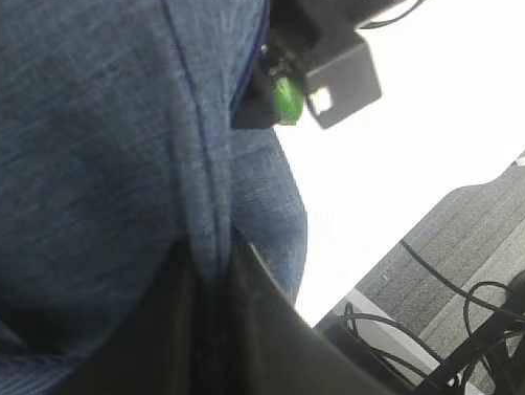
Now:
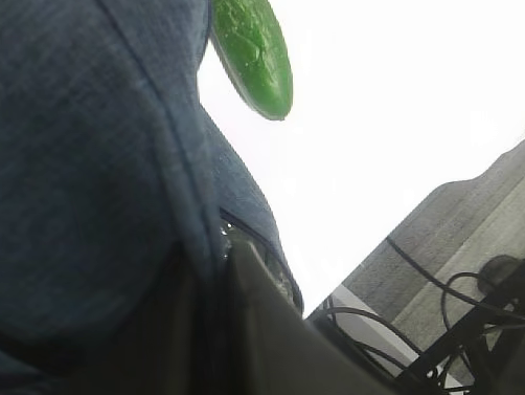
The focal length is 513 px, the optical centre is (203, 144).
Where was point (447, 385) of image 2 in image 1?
[467, 393]
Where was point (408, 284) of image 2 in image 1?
[433, 297]
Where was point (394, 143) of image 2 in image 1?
[406, 146]
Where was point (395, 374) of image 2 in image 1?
[416, 382]
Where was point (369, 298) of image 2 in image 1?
[394, 311]
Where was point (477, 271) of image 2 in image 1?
[503, 283]
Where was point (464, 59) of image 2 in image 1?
[475, 64]
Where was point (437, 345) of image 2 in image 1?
[457, 352]
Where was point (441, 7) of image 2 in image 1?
[450, 14]
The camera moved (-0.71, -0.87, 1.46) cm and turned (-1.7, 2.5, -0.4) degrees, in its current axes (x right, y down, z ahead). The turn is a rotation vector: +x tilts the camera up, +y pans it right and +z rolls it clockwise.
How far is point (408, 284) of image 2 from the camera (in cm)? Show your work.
Same point in image 1: (433, 297)
Lens distortion: small
Corrected for the turn = (433, 297) rotated by (1.7, -2.5, 0.4) degrees = (404, 279)
Shift in y = 279 − 284 = -5 px, too small to triangulate
Depth ≈ 141.5 cm
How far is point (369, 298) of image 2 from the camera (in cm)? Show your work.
Same point in image 1: (394, 311)
Lens distortion: small
Corrected for the turn = (394, 311) rotated by (1.7, -2.5, 0.4) degrees = (366, 293)
Shift in y = 293 − 298 = -5 px, too small to triangulate
Depth ≈ 136.2 cm
